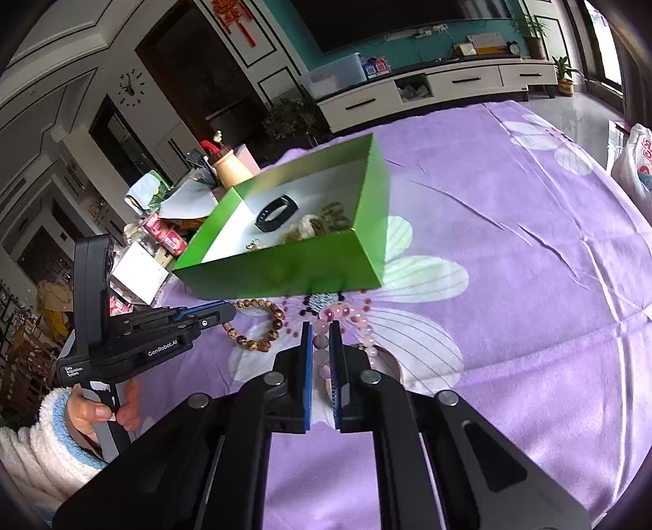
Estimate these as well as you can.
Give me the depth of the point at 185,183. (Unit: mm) 601 millimetres or so.
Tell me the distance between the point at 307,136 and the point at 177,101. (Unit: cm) Roughly 171.3 centimetres.
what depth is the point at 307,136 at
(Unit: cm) Estimated at 166.4 centimetres.
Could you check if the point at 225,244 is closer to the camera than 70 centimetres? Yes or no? Yes.
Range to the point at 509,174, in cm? Roughly 23.6 centimetres.
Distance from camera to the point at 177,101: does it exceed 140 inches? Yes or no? No.
